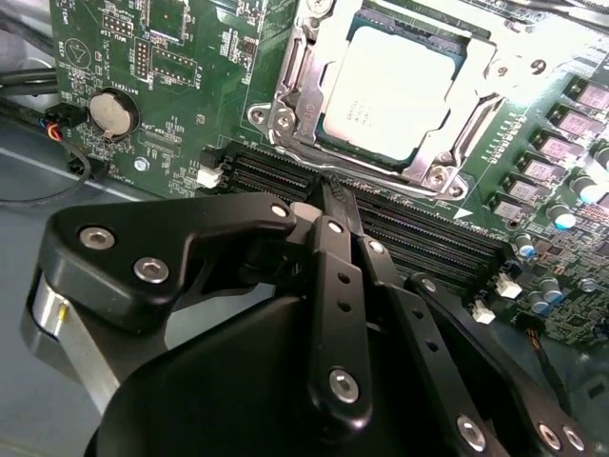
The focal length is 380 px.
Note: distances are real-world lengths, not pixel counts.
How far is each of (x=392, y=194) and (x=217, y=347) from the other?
13.0 centimetres

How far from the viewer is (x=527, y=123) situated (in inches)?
5.85

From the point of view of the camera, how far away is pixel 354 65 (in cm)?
14.2

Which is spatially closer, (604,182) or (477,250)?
(604,182)

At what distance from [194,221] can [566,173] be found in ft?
0.50

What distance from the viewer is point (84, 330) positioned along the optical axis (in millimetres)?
67

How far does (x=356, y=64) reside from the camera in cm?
14.1

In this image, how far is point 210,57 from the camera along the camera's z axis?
0.16m

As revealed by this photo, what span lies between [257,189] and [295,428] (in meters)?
0.14

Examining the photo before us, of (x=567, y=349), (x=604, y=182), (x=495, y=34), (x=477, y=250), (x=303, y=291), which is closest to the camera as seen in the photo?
(x=303, y=291)

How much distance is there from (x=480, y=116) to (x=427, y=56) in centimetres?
3.2

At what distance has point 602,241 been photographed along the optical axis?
17.1 centimetres

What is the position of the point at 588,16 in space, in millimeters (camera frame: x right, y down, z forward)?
(95, -70, 125)

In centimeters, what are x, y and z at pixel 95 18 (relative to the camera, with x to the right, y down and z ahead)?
(-8.8, -8.7, 15.8)

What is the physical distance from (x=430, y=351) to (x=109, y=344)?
6.4 cm

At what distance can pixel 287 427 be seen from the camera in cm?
6.1

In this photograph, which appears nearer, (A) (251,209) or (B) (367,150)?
(A) (251,209)

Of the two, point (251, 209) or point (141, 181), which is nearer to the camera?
point (251, 209)

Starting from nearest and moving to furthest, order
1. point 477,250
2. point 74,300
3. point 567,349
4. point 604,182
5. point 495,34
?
1. point 74,300
2. point 495,34
3. point 604,182
4. point 477,250
5. point 567,349

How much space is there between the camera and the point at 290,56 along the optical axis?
14.6cm

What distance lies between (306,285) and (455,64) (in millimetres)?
100

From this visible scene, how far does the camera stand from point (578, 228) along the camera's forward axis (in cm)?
17.0

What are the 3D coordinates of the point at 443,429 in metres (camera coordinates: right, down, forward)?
(0.024, 0.035, 0.064)
